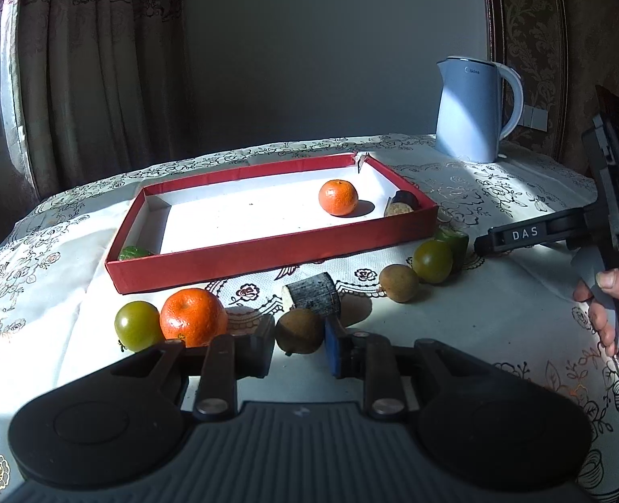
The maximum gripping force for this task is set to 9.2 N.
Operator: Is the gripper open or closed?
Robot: The gripper is nearly closed, with its jaws around a small brown round object.
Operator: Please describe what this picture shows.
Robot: A black gripper reaches over a table with a patterned cloth, where small round fruits and other items lie in and around a red-sided box with a white interior, with a light blue jug standing behind.
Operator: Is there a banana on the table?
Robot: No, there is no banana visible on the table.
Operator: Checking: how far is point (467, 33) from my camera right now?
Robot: In this image, the depth of point (467, 33) is roughly 81.9 centimeters.
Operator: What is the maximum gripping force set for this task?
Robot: 9.2 N
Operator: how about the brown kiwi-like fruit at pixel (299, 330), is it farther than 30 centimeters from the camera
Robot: No.
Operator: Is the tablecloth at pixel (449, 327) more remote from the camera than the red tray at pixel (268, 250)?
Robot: No.
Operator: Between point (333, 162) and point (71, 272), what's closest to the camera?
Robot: Of the two, point (333, 162) and point (71, 272), the one nearest the camera is point (71, 272).
